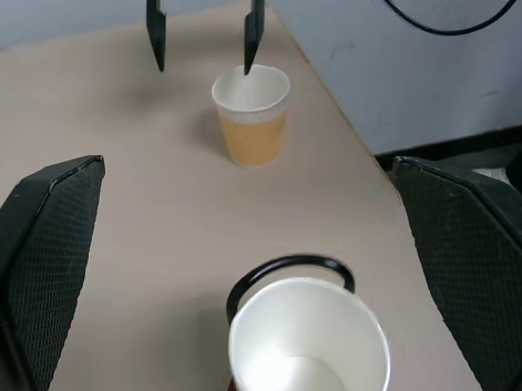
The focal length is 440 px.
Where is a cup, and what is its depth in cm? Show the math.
Position in the image: (261, 137)
Endpoints: (240, 164), (254, 65)
Size in the image = √((254 − 240)² + (164 − 65)²) = 100 px
Actual size ≈ 9.7 cm
Distance = focal length × actual size ÷ size in the image = 440 × 9.7 ÷ 100 = 42.7 cm
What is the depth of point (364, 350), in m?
0.220
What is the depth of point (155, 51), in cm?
38.4
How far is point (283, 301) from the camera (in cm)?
23.7
